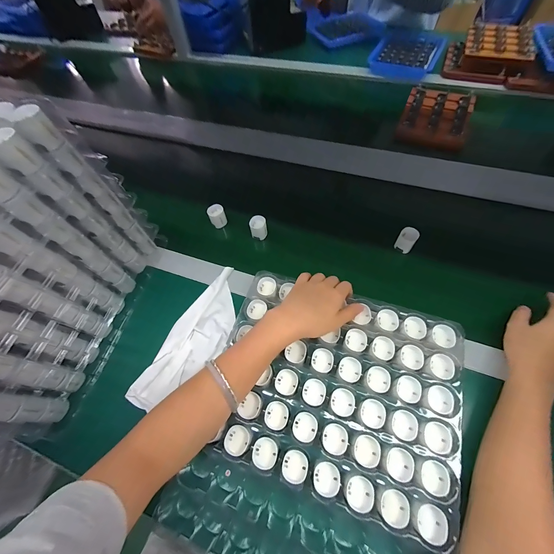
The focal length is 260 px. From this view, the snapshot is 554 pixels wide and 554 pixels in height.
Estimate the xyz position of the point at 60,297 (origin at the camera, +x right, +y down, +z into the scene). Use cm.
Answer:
(-27.3, 2.6, 33.1)

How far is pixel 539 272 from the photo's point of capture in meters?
0.632

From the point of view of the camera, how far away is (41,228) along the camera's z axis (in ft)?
0.994

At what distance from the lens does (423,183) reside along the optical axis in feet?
1.949

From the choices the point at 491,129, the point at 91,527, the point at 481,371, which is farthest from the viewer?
the point at 491,129

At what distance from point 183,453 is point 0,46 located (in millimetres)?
1514

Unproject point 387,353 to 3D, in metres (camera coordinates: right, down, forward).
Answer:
(0.148, 0.103, 0.353)

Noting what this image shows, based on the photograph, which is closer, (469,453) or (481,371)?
(469,453)

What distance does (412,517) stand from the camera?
0.270 m

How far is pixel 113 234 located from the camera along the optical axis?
390 millimetres

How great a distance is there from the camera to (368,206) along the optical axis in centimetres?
63.9

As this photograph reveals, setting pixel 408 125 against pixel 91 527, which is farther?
pixel 408 125

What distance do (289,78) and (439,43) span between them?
436 mm

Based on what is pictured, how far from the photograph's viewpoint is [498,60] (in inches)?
25.33

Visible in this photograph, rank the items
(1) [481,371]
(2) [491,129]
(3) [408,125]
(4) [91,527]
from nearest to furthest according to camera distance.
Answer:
1. (4) [91,527]
2. (1) [481,371]
3. (3) [408,125]
4. (2) [491,129]

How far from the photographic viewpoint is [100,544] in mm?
202

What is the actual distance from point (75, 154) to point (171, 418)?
0.327 metres

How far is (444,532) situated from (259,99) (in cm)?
115.3

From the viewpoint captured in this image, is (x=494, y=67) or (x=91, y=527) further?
(x=494, y=67)

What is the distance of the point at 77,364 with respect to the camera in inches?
14.39

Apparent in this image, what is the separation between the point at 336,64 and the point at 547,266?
80.9 centimetres

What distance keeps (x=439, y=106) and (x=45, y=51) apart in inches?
54.00

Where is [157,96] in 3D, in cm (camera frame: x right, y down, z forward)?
(-52.6, -79.6, 115.9)
